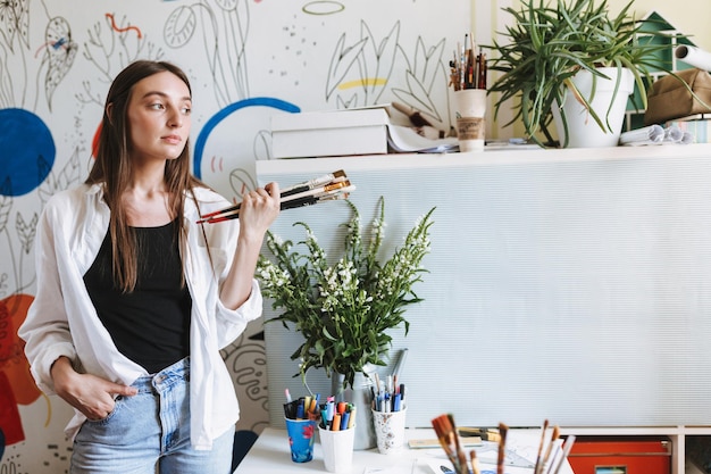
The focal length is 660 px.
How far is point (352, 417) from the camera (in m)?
1.381
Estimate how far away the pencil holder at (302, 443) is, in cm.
142.9
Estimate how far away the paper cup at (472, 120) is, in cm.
148.8
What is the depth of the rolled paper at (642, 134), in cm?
141.8
